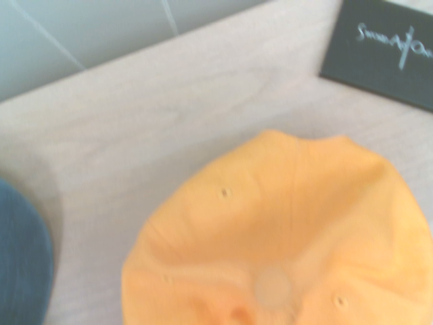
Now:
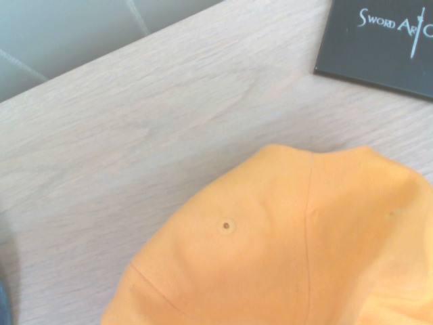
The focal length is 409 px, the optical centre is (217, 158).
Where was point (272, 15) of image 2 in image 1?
[288, 26]
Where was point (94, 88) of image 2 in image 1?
[135, 77]
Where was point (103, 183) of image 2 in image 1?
[137, 156]
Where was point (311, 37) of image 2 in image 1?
[319, 46]
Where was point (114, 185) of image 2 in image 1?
[146, 157]
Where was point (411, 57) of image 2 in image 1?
[401, 68]
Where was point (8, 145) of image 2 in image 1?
[61, 119]
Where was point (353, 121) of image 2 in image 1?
[349, 118]
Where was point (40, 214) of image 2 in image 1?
[84, 178]
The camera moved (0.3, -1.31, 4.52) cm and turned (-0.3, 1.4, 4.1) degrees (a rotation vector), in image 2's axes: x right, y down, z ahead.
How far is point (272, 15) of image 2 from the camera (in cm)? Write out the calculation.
Same point in image 1: (288, 26)
Lens distortion: small
With the camera's turn undone = (288, 26) rotated by (0.3, -1.4, -4.1) degrees = (268, 20)
Shift in y = 20 − 15 = 5 px, too small to triangulate
Depth by eye ≈ 22.4 cm
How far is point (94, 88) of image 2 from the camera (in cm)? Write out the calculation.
Same point in image 1: (135, 77)
Lens distortion: small
With the camera's turn undone = (135, 77) rotated by (0.3, -1.4, -4.1) degrees = (119, 81)
Shift in x = 119 − 94 = 25 px
Pixels from centre = 119 − 217 = -98 px
Depth = (focal length × move right − pixels from centre × move ahead) / shift = (409 × 0.3 − (-98) × 4.52) / 25 = (122.7 − (-442.96)) / 25 = 565.66 / 25 = 22.6 cm
